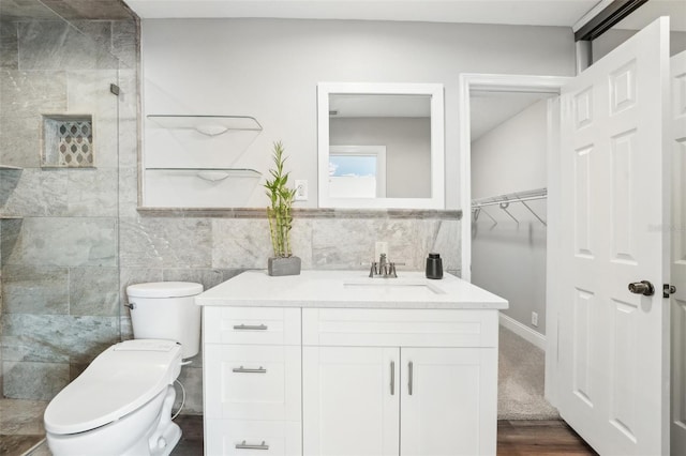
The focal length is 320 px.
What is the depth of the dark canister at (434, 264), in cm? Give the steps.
Edges: (434, 252), (434, 279)
Physical span: about 14.0 cm
Span in the image = 279 - 252 = 27 px
Distance from the camera = focal length * physical span / span in the image = 320 * 14.0 / 27 = 165.9 cm
